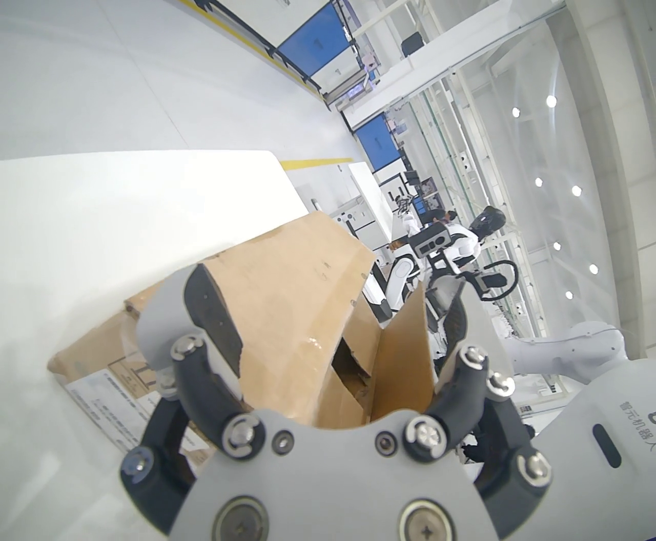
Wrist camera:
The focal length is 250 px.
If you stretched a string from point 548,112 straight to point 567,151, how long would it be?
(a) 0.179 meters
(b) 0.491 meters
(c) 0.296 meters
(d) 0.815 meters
d

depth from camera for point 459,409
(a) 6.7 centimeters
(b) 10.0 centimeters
a

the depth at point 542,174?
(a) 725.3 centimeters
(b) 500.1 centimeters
b

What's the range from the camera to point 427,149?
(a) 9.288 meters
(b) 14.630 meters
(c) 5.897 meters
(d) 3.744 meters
c

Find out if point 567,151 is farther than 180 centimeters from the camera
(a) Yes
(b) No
a

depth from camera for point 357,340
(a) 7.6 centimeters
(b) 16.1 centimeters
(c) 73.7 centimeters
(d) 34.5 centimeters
d

